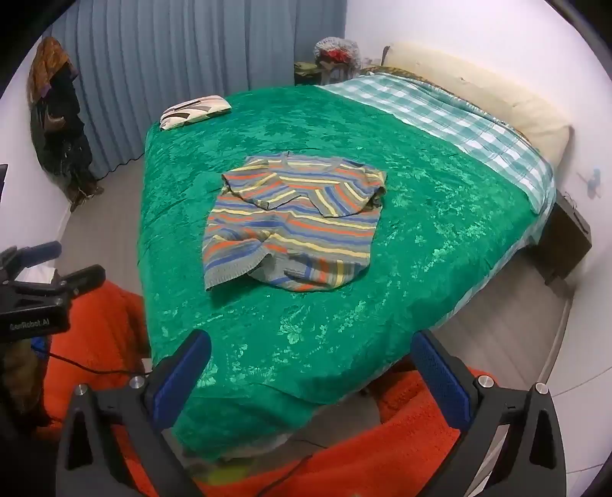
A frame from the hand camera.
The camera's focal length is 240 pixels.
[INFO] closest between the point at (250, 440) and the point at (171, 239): The point at (250, 440)
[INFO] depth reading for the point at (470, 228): 46.8 centimetres
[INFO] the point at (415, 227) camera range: 45.8 centimetres
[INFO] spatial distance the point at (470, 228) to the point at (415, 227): 16.7 centimetres
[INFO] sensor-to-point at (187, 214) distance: 49.2 centimetres
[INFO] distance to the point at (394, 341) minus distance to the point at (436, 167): -34.8 centimetres
